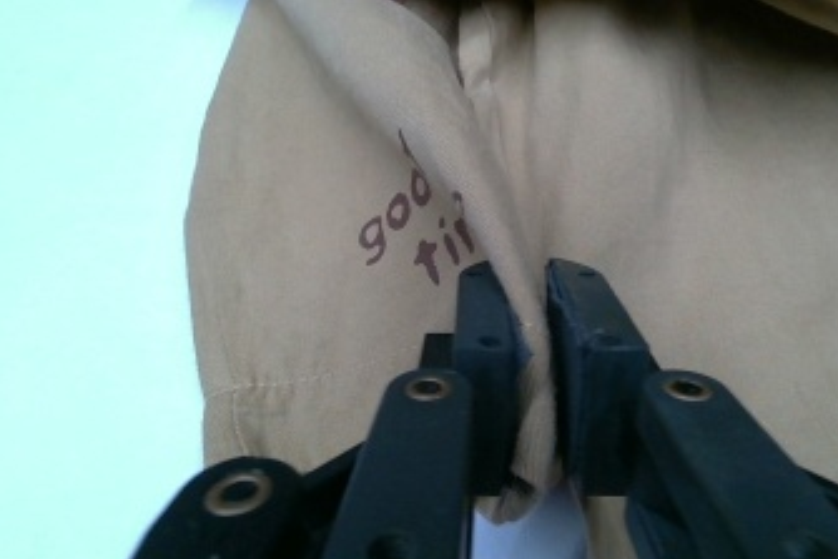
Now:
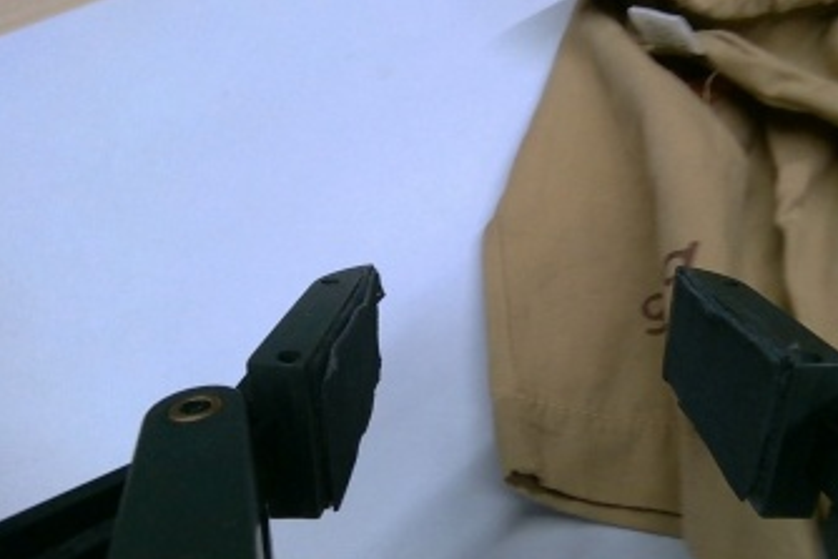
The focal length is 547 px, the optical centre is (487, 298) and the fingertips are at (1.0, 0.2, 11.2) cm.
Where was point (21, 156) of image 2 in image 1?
out of view
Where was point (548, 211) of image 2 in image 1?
[249, 182]
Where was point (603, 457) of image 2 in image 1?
[336, 418]
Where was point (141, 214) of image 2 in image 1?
out of view
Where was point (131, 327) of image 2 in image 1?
out of view
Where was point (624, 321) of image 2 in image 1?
[344, 260]
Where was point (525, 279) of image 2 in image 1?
[235, 255]
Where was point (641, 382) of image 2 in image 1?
[365, 319]
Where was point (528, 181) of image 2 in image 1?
[225, 156]
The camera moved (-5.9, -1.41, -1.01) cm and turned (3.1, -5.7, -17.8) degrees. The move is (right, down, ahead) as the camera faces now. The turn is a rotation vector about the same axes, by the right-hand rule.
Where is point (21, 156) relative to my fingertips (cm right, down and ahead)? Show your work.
In image 1: out of view, so can't triangulate
Depth ≈ 20.4 cm
Right of the camera ≈ -17.6 cm
Down from the camera ≈ -5.4 cm
Offset = (right, down, depth) - fingertips = (-17.6, -5.4, 20.4) - (1.0, 0.2, 11.2) = (-18.6, -5.6, 9.2) cm
Is that point where the fingertips would close? no
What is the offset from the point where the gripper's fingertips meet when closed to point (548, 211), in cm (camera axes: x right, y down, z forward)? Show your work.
In image 1: (249, 182)
Lens distortion: small
With the camera's turn undone = (249, 182) rotated by (-3.1, 5.7, 17.8) degrees = (353, 160)
Disparity in x = 353 - 548 = -195 px
Pixels from centre = 353 - 487 = -134 px
Depth = (focal length · move right - pixels from centre · move ahead) / disparity = (547 · (-5.9) - (-134) · (-1.01)) / (-195) = (-3227.3 - 135.34) / (-195) = -3362.64 / (-195) = 17.2 cm
Right of the camera = (x - centre x) · depth / focal length = (548 - 487) · 17.2 / 547 = 1.9 cm
Down from the camera = (y - centre y) · depth / focal length = (211 - 298) · 17.2 / 547 = -2.7 cm
Offset = (right, down, depth) - fingertips = (1.9, -2.7, 17.2) - (1.0, 0.2, 11.2) = (0.9, -2.9, 6.0) cm
Is that point where the fingertips would close? no
